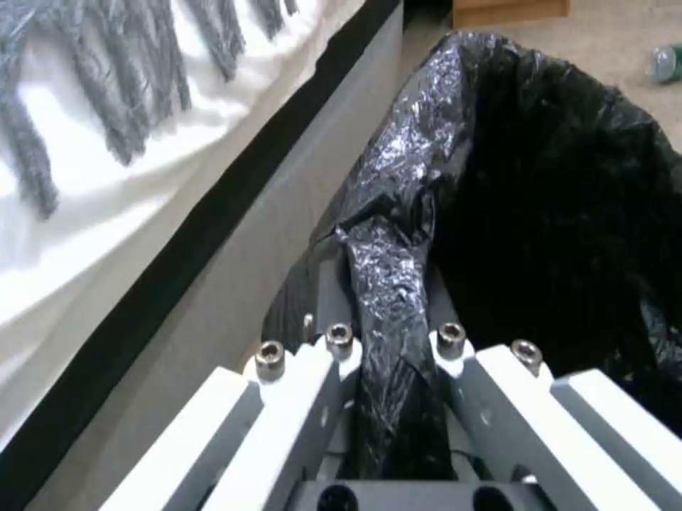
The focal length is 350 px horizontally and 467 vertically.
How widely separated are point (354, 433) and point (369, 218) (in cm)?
5.3

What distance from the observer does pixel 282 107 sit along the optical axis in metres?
0.547

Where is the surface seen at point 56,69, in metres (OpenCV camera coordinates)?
(-0.221, -0.107, 0.263)

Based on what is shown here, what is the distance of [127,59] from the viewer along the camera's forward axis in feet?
0.987

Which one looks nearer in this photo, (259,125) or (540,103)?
(540,103)

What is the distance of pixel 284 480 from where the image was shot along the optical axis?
0.064 metres

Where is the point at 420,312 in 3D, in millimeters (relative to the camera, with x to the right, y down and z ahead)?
(22, 12, 97)

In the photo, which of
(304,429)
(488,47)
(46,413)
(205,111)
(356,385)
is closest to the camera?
(304,429)

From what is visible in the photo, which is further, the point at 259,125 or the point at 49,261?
the point at 259,125

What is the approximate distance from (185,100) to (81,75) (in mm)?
89

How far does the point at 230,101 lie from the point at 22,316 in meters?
0.250

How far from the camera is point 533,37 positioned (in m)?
1.168

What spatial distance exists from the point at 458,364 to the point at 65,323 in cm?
31.4

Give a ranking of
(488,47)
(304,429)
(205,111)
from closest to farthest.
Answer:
(304,429)
(488,47)
(205,111)

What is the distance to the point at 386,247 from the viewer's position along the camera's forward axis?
0.111 metres

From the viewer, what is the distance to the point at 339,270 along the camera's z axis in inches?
4.53

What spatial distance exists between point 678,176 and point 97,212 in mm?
376

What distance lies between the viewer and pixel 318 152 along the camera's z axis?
0.657 m

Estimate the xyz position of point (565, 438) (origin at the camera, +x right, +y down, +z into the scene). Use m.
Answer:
(0.041, 0.025, 0.062)

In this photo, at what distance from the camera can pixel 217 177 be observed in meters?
0.422

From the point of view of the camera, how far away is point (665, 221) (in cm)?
16.5

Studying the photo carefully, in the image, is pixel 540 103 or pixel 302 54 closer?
pixel 540 103

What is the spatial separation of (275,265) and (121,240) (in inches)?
11.87
